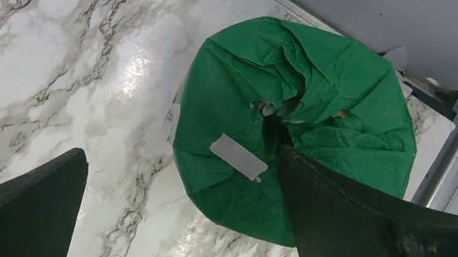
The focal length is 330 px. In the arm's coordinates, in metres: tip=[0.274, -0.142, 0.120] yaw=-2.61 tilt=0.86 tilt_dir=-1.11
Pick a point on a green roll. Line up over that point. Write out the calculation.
Green roll: pixel (271, 81)
Spot straight below the gripper: (181, 155)
Error right in the image ≈ 0.038 m
Error up in the image ≈ 0.032 m
Image right, in the arm's axes = (cos(yaw), sin(yaw)) = (cos(-2.61), sin(-2.61)) = (-0.862, -0.507)
Image up, in the arm's axes = (-sin(yaw), cos(yaw)) = (0.507, -0.862)
Move = error right * image right + error up * image up = 0.038 * (-0.862, -0.507) + 0.032 * (0.507, -0.862) = (-0.017, -0.047) m
Goal = tip + move = (0.274, -0.142) + (-0.017, -0.047) = (0.257, -0.189) m
Distance to move = sqrt((-0.017)^2 + (-0.047)^2) = 0.050 m
Already lined up (within 0.02 m)? 0.050 >= 0.02, so no
